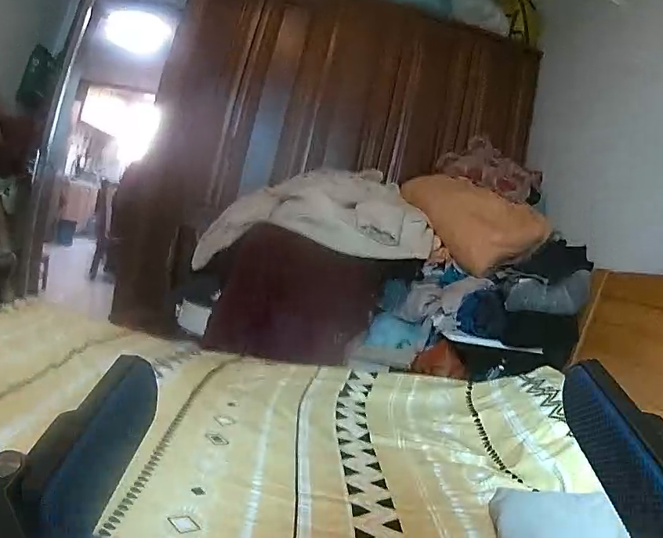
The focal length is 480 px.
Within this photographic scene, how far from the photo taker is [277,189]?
2177 mm

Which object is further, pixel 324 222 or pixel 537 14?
pixel 537 14

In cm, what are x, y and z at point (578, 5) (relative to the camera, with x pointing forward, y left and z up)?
(220.8, -142.1, 150.2)

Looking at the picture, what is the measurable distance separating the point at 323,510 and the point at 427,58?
7.588 feet

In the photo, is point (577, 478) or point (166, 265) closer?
point (577, 478)

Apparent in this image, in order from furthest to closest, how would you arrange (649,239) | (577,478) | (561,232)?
(561,232) → (649,239) → (577,478)

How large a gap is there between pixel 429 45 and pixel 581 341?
1734mm

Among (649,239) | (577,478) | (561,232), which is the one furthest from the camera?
(561,232)

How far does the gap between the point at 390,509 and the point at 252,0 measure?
2480 mm

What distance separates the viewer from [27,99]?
2.307 m

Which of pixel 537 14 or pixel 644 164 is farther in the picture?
pixel 537 14

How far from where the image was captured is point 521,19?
2474mm

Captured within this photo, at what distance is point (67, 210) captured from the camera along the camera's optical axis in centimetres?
278.3

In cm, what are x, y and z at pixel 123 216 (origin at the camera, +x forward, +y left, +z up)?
(236.9, 110.2, 25.8)

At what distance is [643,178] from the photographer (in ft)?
5.398

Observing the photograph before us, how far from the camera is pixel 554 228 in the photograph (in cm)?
207.6

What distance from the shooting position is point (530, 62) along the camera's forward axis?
247.4cm

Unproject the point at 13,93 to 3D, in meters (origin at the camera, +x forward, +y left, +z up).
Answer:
(2.301, 1.942, 0.996)

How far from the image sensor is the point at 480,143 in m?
2.477

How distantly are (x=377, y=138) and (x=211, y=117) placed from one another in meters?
0.879

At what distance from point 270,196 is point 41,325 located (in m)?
1.170

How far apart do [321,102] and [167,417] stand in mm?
1862

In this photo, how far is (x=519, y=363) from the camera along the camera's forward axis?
1774mm
